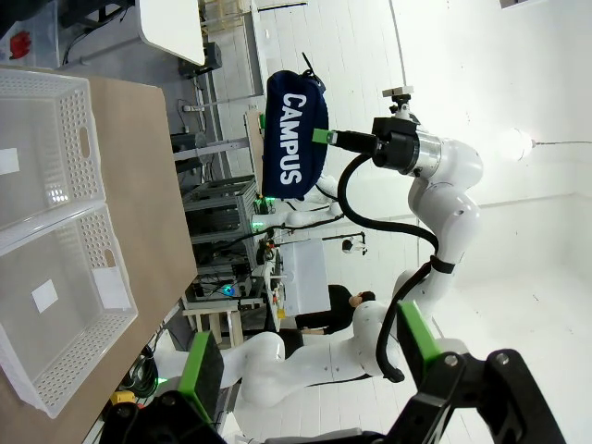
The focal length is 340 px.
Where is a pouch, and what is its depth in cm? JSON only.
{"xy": [293, 140], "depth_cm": 51.2}
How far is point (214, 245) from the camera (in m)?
2.90
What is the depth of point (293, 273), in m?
2.59
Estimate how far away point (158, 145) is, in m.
0.86
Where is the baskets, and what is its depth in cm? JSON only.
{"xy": [80, 147], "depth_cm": 46.5}
